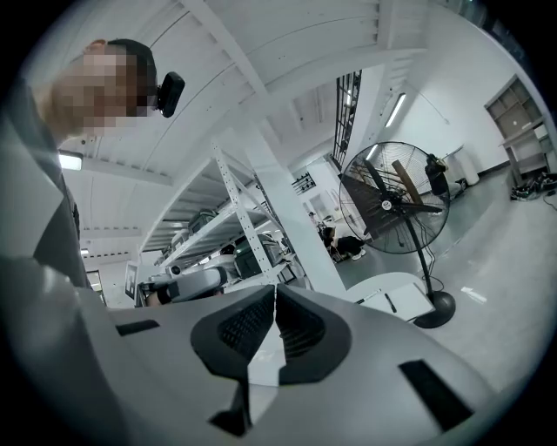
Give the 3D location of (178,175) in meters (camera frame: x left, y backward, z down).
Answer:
(1.637, -1.801, -0.684)

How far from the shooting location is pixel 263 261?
2.038 feet

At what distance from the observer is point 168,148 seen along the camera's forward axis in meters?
1.307

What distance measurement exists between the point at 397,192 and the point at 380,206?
15.8 cm

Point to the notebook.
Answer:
(408, 306)

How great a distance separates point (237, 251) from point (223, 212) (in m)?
0.298

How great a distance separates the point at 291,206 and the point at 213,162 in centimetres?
67.3

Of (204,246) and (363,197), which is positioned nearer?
(363,197)

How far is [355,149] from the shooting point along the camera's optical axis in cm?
363.2

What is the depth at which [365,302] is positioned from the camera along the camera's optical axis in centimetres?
51.4

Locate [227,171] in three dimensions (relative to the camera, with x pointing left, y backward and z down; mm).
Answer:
(301, -727, -273)

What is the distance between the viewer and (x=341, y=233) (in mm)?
2243

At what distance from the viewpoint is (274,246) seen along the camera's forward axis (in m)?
0.921

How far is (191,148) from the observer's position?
1.532m

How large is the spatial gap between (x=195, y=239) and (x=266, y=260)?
21.03 inches

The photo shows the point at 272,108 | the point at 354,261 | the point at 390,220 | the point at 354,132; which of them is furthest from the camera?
the point at 354,132

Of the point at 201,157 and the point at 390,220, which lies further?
the point at 201,157

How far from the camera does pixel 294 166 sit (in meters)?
6.220
